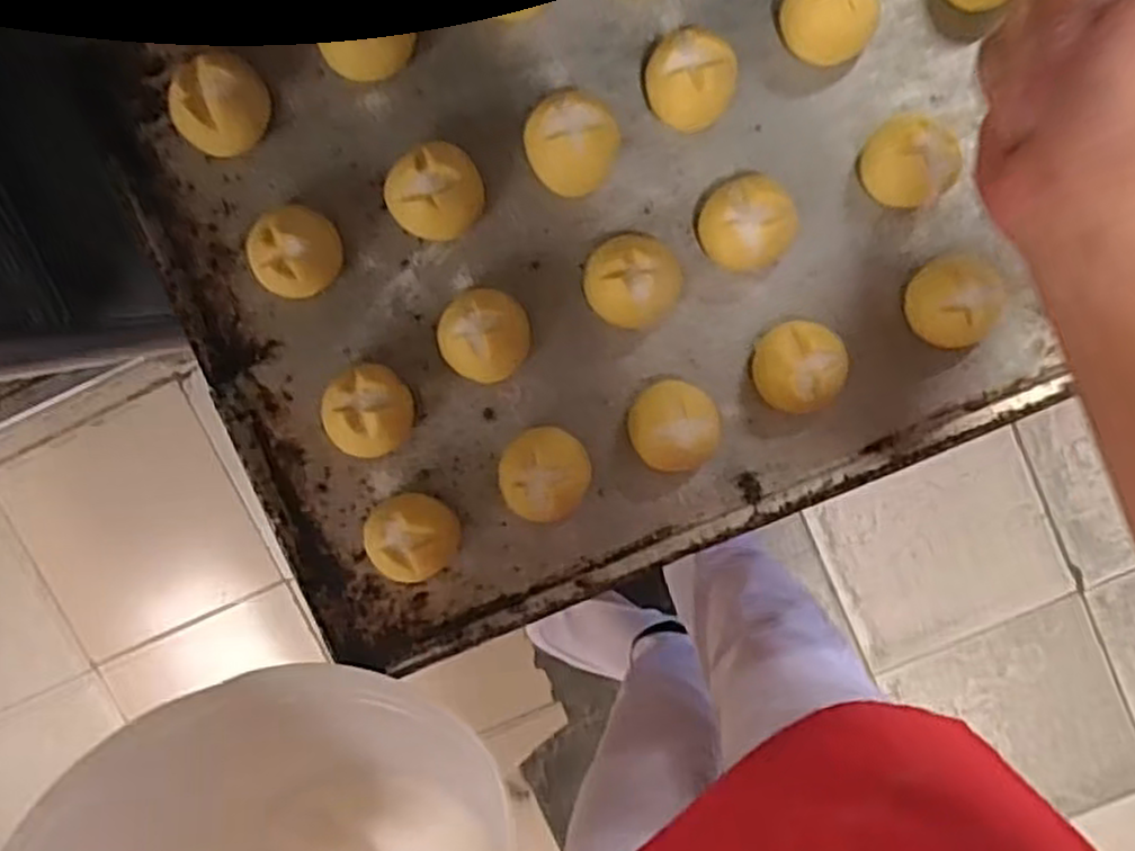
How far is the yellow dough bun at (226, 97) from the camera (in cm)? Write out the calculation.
Edges: (220, 50), (220, 159)
Real size ≈ 4.8 cm
Size in pixels = 159 - 50 = 109 px
Focal length ≈ 850 px
Depth = focal length * real size / size in pixels = 850 * 4.8 / 109 = 37.4 cm
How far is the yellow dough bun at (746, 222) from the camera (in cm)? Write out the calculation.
Edges: (695, 224), (799, 224)
Real size ≈ 4.7 cm
Size in pixels = 799 - 695 = 104 px
Depth = focal length * real size / size in pixels = 850 * 4.7 / 104 = 38.4 cm
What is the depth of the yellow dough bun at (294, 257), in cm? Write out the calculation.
Edges: (244, 250), (343, 250)
Real size ≈ 4.4 cm
Size in pixels = 343 - 244 = 99 px
Depth = focal length * real size / size in pixels = 850 * 4.4 / 99 = 37.8 cm
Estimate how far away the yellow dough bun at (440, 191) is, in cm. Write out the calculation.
Edges: (383, 192), (485, 192)
Real size ≈ 4.6 cm
Size in pixels = 485 - 383 = 102 px
Depth = focal length * real size / size in pixels = 850 * 4.6 / 102 = 38.3 cm
